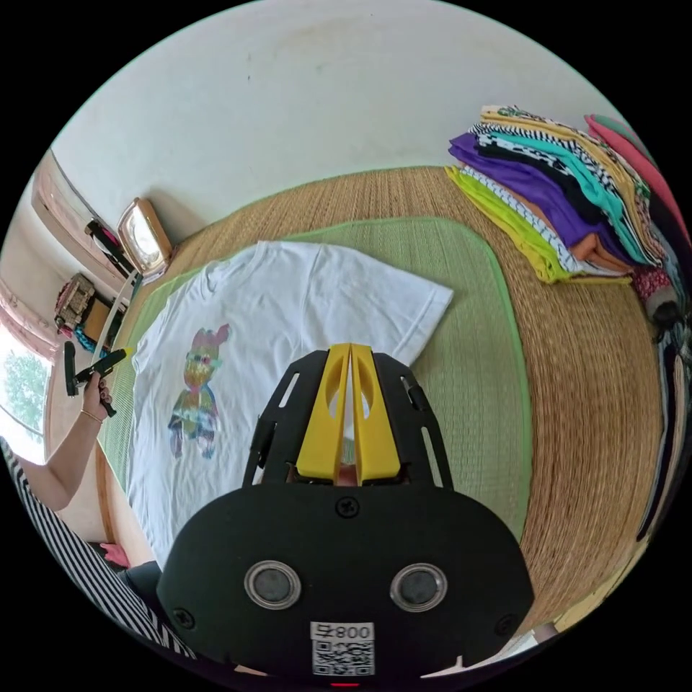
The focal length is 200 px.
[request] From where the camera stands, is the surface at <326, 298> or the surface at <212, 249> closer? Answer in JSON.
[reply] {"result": "surface at <326, 298>"}
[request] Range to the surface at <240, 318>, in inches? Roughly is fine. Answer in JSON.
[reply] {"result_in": 13}
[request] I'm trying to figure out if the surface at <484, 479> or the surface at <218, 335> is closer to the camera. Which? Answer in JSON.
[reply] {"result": "surface at <484, 479>"}
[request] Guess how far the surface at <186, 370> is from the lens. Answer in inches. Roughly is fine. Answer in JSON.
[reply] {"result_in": 12}
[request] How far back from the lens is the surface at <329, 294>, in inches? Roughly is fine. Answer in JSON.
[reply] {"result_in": 11}
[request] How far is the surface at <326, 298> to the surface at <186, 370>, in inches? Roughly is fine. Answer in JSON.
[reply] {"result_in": 12}
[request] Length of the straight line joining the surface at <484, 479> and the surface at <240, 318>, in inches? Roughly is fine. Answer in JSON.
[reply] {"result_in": 16}
